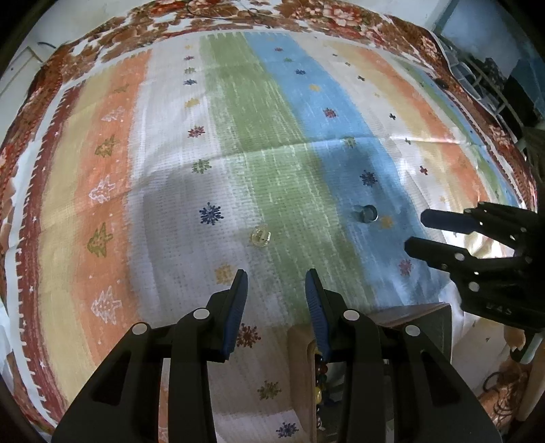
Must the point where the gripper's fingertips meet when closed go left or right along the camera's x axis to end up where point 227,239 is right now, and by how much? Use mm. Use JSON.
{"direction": "left", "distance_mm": 45}

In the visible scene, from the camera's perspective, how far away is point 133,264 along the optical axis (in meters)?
0.16

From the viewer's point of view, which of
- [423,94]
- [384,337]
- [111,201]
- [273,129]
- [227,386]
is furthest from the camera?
[423,94]

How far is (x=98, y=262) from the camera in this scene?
15.7 cm

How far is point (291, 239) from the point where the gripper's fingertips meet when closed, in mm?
78

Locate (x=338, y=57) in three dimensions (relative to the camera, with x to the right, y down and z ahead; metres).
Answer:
(0.148, -0.396, 0.361)

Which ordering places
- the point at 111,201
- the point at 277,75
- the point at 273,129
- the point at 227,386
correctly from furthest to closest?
the point at 277,75 > the point at 273,129 > the point at 111,201 > the point at 227,386

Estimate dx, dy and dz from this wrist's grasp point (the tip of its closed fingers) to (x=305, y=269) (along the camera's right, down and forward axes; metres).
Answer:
(0.029, 0.008, 0.066)

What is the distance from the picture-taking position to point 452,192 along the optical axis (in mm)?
275

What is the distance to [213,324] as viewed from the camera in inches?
2.95

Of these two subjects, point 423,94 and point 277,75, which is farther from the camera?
point 423,94

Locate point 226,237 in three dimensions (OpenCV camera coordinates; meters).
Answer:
(-0.047, 0.012, 0.192)

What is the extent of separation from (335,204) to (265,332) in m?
0.15

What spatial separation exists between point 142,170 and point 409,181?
354 millimetres

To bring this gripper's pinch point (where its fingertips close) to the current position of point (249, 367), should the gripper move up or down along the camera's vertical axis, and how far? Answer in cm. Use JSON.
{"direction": "down", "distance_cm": 9.0}

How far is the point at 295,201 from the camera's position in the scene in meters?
0.22

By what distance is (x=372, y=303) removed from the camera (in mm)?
193

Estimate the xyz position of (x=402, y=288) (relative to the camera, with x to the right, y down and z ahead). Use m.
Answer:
(0.146, 0.072, 0.202)

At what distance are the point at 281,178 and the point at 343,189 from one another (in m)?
0.07

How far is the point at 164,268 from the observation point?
170mm

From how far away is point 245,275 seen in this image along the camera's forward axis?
11.8 cm

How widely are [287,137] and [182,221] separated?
15.8cm

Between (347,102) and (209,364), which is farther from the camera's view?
(347,102)

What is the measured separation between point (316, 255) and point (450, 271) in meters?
0.13

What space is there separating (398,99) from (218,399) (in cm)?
57.2

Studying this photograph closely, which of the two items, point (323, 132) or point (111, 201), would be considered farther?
point (323, 132)

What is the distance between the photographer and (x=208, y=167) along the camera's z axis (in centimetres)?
21.3
